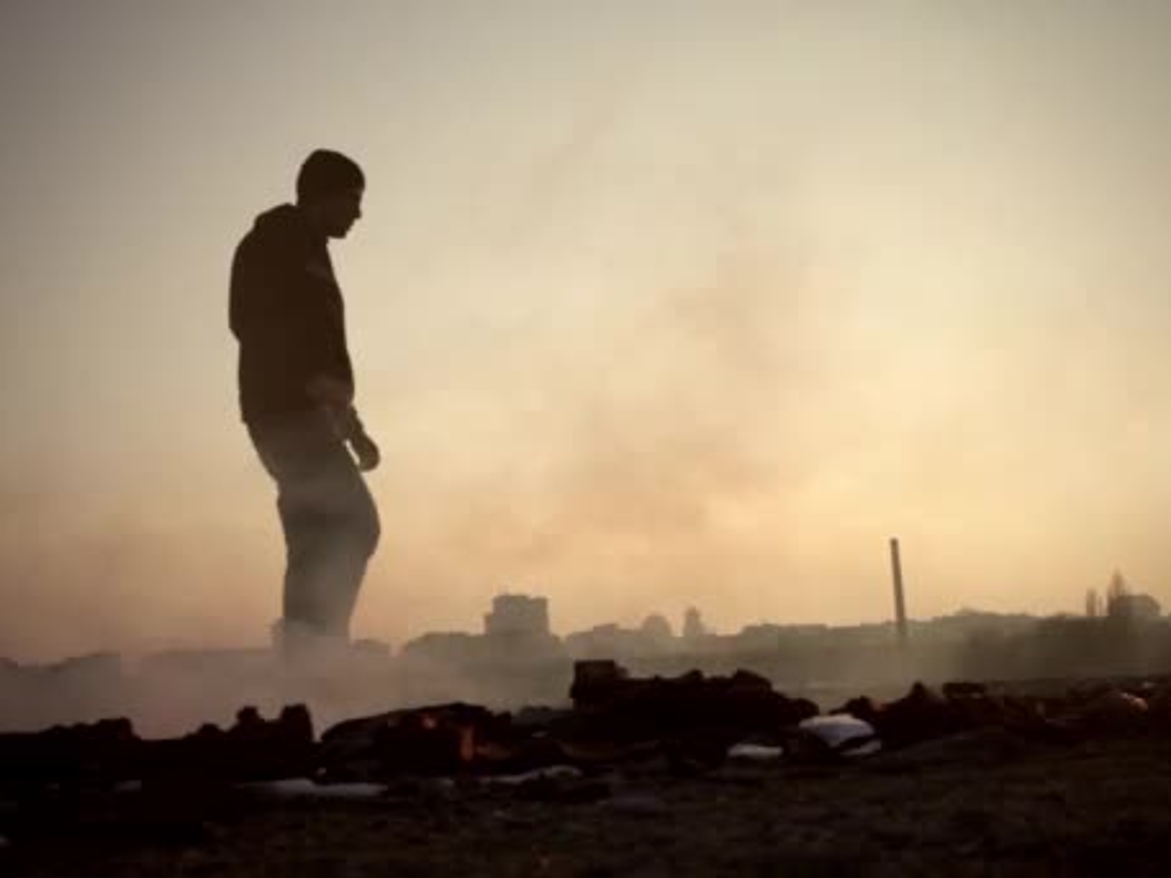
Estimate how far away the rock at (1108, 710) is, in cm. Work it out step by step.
Edges: (1076, 711), (1151, 705)
Physical span ≈ 36.8 cm
Apparent span = √((1151 - 1076)² + (711 - 705)²) = 75 px
Focal length ≈ 1070 px
Distance = focal length × physical span / apparent span = 1070 × 36.8 / 75 = 525.0 cm
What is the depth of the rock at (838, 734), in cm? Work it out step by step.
Edges: (807, 718), (879, 749)
Physical span ≈ 38.5 cm
Apparent span = √((879 - 807)² + (749 - 718)²) = 78 px
Distance = focal length × physical span / apparent span = 1070 × 38.5 / 78 = 528.1 cm
